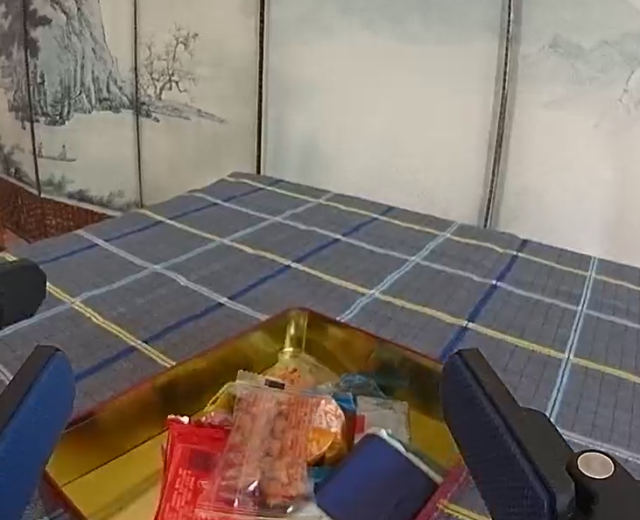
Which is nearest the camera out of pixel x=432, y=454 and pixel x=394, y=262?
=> Pixel x=432, y=454
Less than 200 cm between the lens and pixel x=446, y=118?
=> Yes
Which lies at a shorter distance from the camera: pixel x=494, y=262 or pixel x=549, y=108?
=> Pixel x=494, y=262
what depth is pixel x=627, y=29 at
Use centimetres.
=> 65.9 cm
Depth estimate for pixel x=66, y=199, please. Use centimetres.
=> 162.3 cm
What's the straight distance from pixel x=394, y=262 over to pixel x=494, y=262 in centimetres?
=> 12.8 cm
